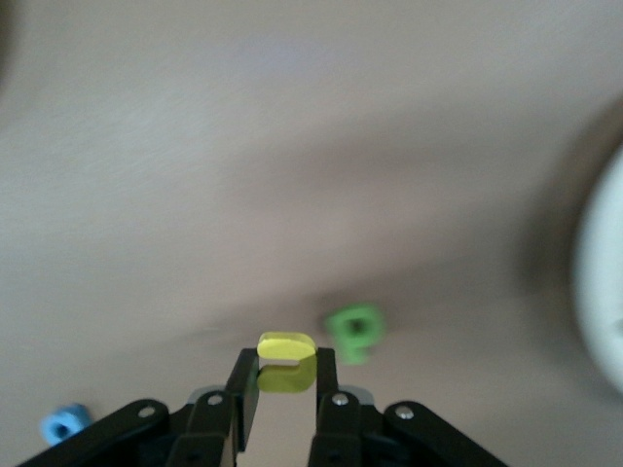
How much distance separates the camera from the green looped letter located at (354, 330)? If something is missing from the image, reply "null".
20.6 cm
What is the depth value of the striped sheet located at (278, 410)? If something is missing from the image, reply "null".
null
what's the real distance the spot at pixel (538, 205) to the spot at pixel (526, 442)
14.7 cm
